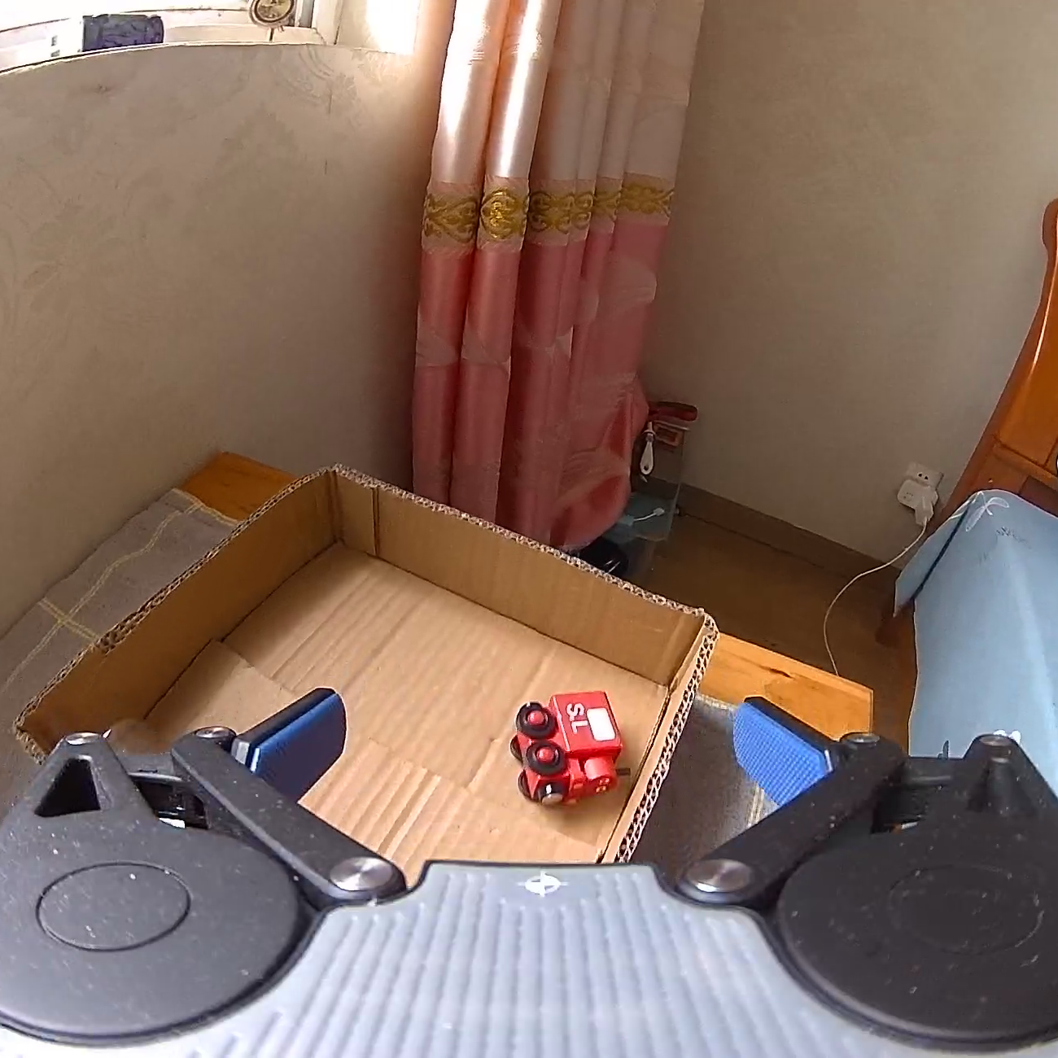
Operator: Tell me the width of the red toy train seen at (573, 754) in the real world. No need to be exact. Use a full sentence.
Robot: From the image, the width of the red toy train seen at (573, 754) is estimated at 51 millimetres.
